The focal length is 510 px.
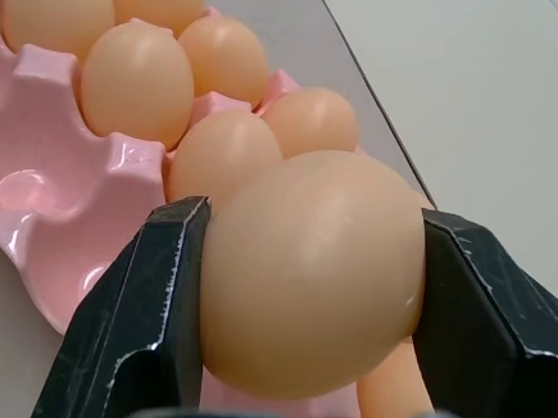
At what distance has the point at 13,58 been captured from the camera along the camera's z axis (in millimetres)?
169

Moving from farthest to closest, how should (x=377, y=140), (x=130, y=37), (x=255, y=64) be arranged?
(x=377, y=140) → (x=255, y=64) → (x=130, y=37)

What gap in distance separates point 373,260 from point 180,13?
6.51 inches

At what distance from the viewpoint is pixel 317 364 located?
7.9cm

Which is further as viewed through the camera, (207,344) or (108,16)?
(108,16)

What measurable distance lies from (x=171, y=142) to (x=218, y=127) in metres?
0.021

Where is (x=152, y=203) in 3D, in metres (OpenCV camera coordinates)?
(-0.038, -0.002, 0.151)

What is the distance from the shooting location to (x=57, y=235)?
0.137m

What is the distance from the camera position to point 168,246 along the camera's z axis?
0.075 meters

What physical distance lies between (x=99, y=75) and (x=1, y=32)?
4.7 cm

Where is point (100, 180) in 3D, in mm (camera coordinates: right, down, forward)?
(-52, -8, 146)

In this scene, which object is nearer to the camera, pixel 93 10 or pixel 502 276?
pixel 502 276

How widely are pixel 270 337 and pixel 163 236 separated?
22 mm

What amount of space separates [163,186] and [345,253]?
0.313ft

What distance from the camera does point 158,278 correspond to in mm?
69

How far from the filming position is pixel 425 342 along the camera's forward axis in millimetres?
85

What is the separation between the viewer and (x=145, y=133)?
0.164m

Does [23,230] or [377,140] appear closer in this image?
[23,230]

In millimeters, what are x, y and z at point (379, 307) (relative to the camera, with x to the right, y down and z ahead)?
(15, 15, 79)

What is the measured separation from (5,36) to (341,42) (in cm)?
20.1

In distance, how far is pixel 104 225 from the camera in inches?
5.82

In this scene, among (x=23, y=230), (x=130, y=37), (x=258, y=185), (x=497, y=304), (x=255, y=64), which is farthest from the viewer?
(x=255, y=64)

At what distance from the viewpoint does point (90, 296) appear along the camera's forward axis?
0.067 m
